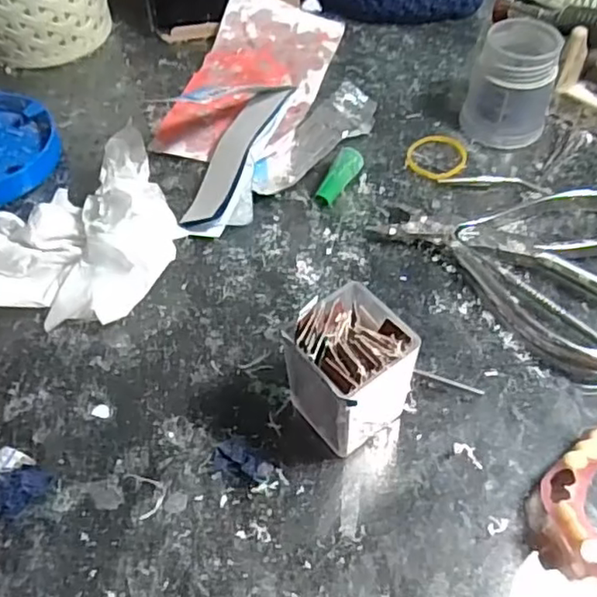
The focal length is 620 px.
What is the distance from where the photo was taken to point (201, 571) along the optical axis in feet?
0.68

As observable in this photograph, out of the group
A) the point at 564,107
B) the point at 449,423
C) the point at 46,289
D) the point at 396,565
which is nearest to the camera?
the point at 396,565

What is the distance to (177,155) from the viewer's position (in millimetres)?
330

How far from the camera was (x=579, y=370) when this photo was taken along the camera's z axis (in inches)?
9.84

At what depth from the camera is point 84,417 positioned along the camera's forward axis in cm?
24.1

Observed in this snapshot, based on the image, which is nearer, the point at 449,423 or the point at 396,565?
the point at 396,565

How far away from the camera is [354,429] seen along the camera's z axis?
23.5 centimetres

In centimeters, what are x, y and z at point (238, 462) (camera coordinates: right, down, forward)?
(-2.2, 5.9, 22.3)

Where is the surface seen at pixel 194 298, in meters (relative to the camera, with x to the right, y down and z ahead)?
(-0.046, 0.000, 0.275)

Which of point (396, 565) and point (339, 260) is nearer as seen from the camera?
point (396, 565)

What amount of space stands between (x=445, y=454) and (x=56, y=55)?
1.067 ft

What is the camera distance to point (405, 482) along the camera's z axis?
0.736 ft

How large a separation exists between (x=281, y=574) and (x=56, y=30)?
1.076 feet

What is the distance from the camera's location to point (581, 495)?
20.8cm

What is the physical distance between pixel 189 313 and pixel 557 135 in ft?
0.73

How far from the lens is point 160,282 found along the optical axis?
0.28 metres

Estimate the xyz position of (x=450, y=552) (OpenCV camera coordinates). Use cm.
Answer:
(5.1, 8.6, 21.0)

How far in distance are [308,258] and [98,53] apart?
218mm

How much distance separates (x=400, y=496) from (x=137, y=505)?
93 mm

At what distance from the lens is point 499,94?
0.31 metres

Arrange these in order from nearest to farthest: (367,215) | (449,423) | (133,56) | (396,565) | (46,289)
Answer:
(396,565) → (449,423) → (46,289) → (367,215) → (133,56)

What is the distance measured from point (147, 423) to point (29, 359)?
0.06 metres
